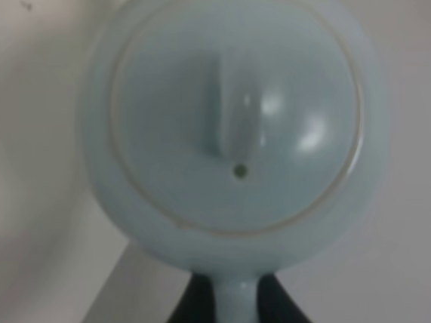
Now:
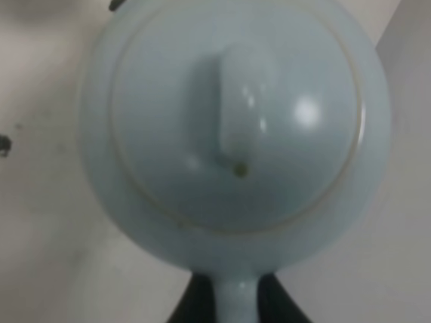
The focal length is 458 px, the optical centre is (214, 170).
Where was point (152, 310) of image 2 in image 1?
out of view
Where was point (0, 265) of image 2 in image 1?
out of view
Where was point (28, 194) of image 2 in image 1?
out of view
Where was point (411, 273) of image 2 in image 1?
[338, 252]
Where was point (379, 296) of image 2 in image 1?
[294, 282]
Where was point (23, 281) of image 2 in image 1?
out of view
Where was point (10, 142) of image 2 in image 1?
out of view
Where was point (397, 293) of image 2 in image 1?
[317, 278]
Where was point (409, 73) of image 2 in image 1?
out of view
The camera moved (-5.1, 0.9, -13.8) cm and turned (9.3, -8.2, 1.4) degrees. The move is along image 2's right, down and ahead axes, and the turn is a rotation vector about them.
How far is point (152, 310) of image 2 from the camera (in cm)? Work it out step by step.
In image 1: out of view, so can't triangulate
Depth ≈ 30.2 cm
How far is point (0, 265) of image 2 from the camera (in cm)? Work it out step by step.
In image 1: out of view, so can't triangulate
Depth ≈ 19.6 cm
